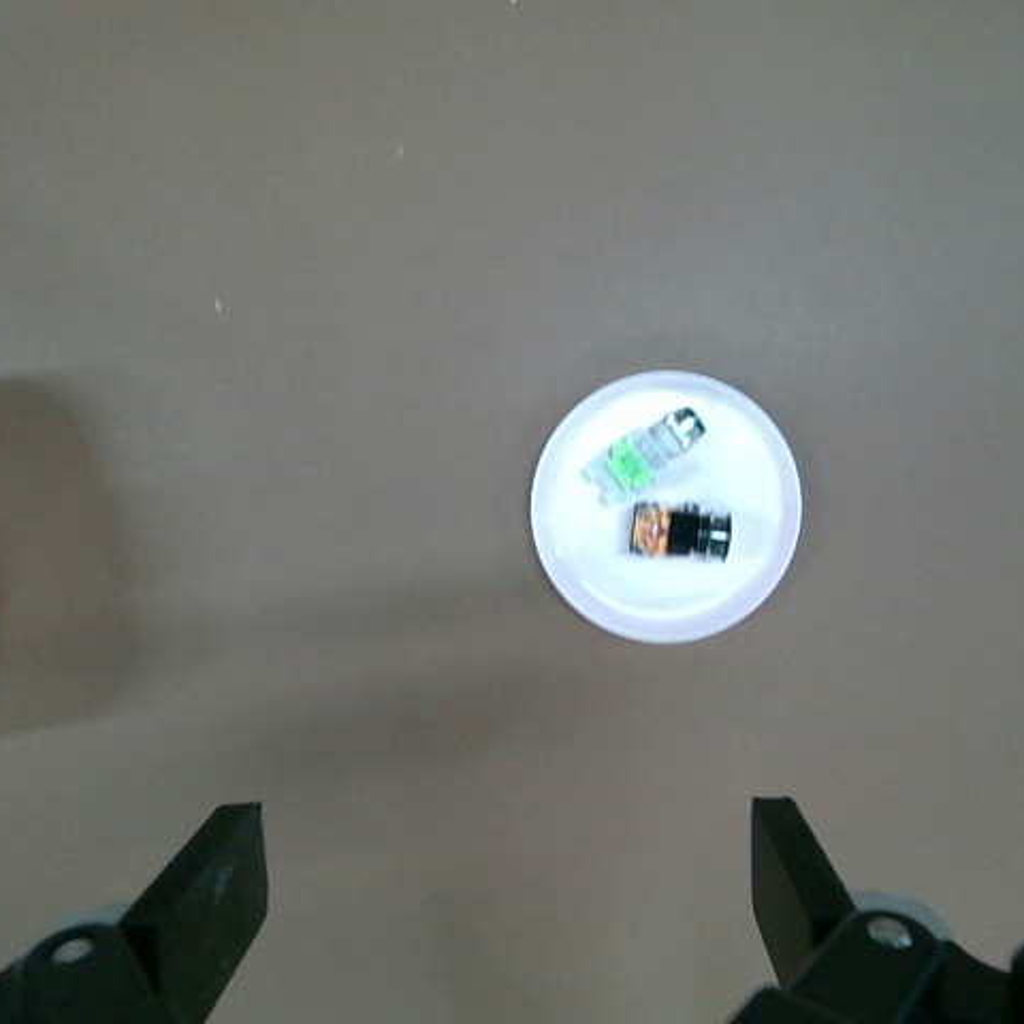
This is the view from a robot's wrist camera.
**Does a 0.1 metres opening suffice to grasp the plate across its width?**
No.

